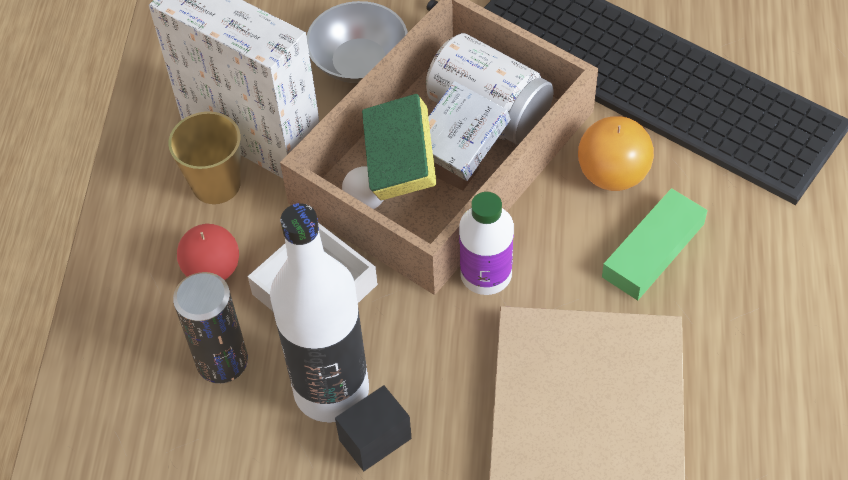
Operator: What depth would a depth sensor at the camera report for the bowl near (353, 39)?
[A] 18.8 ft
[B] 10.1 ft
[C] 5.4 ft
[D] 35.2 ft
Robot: C
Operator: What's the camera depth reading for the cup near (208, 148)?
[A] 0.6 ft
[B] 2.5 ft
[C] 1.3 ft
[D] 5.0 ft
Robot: D
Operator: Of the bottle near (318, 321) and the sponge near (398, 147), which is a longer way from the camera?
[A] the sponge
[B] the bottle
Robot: A
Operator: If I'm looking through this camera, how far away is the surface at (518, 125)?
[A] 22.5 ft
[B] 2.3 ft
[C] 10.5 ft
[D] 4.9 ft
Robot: D
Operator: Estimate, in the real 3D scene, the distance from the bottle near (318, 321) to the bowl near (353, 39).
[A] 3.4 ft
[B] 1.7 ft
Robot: B
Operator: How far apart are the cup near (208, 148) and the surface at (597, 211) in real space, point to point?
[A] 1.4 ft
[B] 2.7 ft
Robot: A
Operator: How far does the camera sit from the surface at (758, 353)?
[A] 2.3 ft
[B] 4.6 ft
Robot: B
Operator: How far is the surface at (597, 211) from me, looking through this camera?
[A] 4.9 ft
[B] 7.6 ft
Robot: A
